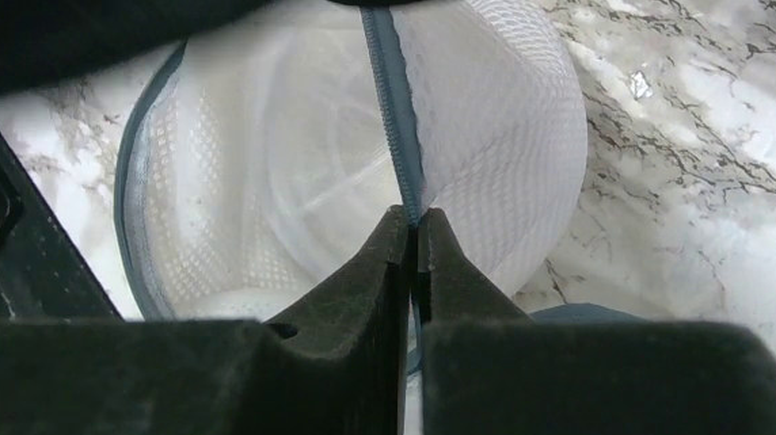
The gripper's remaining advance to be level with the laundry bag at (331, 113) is 78 mm.
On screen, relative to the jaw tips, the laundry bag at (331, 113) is higher.
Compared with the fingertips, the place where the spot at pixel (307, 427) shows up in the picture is lower.
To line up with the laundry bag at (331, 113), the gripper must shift left.
